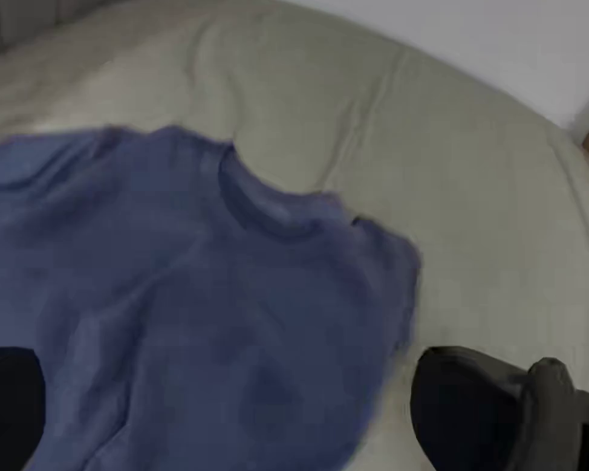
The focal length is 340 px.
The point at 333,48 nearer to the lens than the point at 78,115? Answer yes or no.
No
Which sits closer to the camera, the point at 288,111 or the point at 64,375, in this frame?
The point at 64,375
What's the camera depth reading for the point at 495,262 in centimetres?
Roughly 35.7 centimetres
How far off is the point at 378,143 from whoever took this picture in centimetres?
Roughly 42.2 centimetres
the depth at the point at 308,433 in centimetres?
Roughly 18.2 centimetres
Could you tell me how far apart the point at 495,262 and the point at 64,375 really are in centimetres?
Roughly 41.2 centimetres
